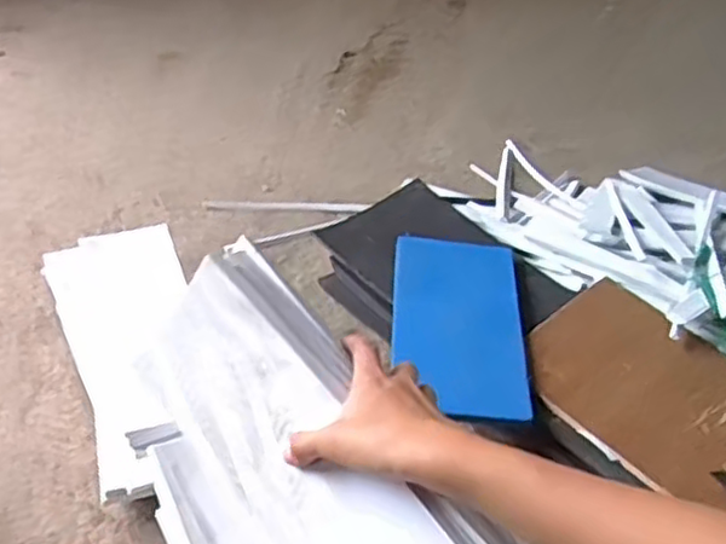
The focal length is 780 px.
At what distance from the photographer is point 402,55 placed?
1.555m

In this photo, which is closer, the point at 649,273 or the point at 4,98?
the point at 649,273

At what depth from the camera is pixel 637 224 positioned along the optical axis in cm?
107.4

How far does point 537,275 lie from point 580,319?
0.086m

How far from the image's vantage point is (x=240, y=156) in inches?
50.66

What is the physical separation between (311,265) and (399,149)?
0.358m

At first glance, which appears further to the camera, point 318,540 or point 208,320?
point 208,320

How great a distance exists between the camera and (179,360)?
1.755 feet

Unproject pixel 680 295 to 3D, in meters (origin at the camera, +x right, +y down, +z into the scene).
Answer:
(0.397, 0.030, 0.953)

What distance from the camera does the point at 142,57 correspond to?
150.5 cm

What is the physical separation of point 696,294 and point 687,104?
30.34 inches

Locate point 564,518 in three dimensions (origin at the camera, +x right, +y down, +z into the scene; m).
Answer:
(0.093, 0.114, 0.357)

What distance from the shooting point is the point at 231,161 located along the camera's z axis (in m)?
1.276

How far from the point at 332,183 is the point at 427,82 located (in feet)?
1.137

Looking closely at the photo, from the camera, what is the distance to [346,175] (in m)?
1.279

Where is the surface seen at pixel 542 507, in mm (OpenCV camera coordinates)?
(84, 110, 362)

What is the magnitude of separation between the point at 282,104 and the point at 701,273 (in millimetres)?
790

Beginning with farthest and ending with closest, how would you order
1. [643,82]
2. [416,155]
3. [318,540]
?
[643,82], [416,155], [318,540]

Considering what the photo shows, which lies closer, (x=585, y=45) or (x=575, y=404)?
(x=575, y=404)

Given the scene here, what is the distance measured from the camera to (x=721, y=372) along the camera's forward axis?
2.892ft

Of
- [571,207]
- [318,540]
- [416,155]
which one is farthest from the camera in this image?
[416,155]

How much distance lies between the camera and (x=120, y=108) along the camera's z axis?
4.509 feet

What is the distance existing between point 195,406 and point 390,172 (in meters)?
0.820
